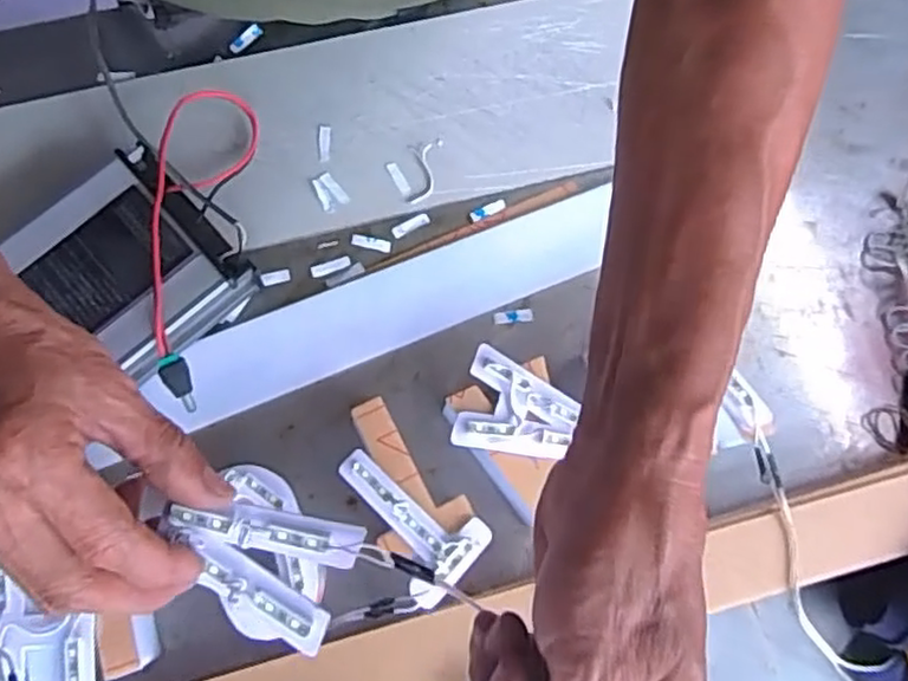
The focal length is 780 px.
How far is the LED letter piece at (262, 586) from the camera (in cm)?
31.5
